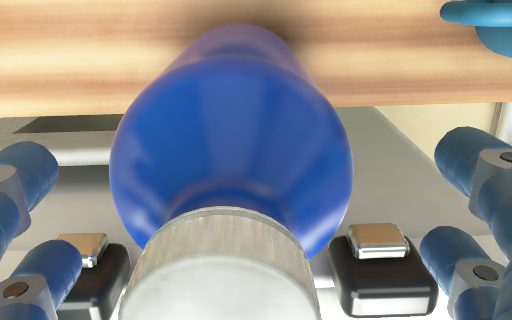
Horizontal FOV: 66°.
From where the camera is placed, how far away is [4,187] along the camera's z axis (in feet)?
0.325

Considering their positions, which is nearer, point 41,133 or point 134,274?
point 134,274

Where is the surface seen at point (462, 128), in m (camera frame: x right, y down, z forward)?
(0.063, -0.010, 0.122)

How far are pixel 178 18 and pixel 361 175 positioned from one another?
0.253 metres

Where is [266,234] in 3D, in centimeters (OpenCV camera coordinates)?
(0.2, 1.5, 8.2)

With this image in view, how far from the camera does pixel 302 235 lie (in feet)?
0.398

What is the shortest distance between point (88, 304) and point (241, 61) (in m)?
0.182

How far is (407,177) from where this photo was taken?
0.414m

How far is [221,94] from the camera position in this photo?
119 mm

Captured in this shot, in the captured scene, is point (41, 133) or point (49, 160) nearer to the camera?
point (49, 160)

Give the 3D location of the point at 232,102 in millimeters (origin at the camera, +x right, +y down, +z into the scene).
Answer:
(-7, -17, 118)

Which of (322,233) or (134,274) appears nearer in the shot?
(134,274)

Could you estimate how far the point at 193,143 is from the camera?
113 millimetres

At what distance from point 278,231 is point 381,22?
22.5 centimetres

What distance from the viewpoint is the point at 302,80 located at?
0.431 feet

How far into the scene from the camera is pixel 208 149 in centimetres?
11.2

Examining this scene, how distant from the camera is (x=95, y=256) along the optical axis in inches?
9.91

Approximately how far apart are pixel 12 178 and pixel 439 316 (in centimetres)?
28.5

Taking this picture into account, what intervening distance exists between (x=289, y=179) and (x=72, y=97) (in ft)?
0.739

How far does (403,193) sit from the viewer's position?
382mm

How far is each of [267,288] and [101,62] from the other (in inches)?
9.59

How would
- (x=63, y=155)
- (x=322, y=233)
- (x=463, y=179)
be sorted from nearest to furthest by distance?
1. (x=463, y=179)
2. (x=322, y=233)
3. (x=63, y=155)

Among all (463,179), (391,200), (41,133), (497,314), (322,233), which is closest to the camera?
(497,314)
